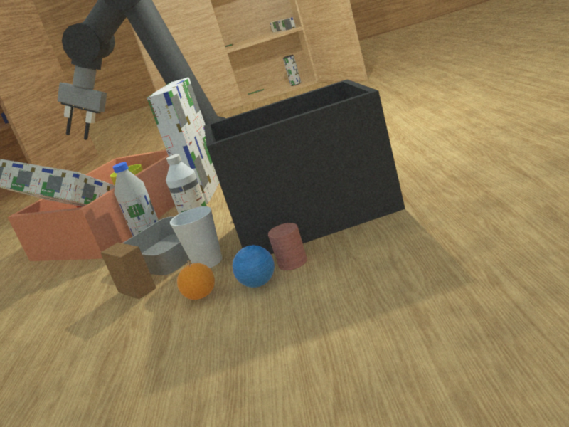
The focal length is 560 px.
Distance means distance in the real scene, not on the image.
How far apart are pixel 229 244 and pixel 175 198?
231mm

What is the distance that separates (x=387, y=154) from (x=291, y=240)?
0.765 feet

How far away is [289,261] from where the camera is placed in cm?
90.4

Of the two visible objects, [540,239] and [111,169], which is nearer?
[540,239]

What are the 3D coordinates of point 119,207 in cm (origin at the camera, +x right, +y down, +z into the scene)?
(-37.5, -1.4, 126.5)

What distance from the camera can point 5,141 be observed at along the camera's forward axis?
2430mm

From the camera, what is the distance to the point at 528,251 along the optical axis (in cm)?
76.0

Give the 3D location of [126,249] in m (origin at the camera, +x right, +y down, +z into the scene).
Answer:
(-0.275, 0.063, 0.969)

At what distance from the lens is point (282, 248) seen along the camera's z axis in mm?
896

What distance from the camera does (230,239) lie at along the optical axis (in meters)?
1.108

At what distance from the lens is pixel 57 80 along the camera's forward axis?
223.1 centimetres

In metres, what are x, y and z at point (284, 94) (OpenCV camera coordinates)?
(-0.002, -0.542, 2.527)

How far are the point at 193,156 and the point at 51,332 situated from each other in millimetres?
543

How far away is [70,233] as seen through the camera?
1.227 metres

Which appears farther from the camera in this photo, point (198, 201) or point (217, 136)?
point (198, 201)

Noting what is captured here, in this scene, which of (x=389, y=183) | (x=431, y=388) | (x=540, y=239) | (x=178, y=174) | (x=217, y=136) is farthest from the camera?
(x=178, y=174)

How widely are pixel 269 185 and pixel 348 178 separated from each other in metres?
0.140

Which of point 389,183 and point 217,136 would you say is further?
point 217,136

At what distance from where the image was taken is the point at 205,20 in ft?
7.913

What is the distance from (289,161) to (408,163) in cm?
38.4

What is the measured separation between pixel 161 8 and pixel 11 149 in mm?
902

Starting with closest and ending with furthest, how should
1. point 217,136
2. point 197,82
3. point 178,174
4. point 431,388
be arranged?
point 431,388, point 217,136, point 178,174, point 197,82

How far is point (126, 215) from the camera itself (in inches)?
47.74
